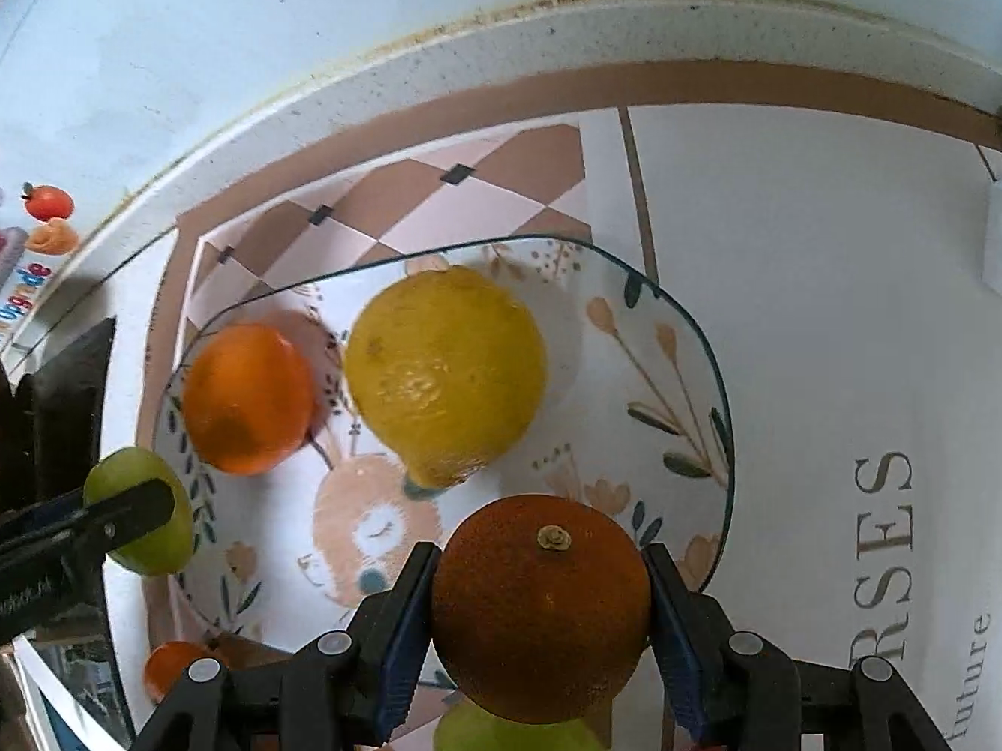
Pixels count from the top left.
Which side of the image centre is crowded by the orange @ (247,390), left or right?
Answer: Left.
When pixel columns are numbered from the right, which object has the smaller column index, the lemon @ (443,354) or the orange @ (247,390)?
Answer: The lemon.
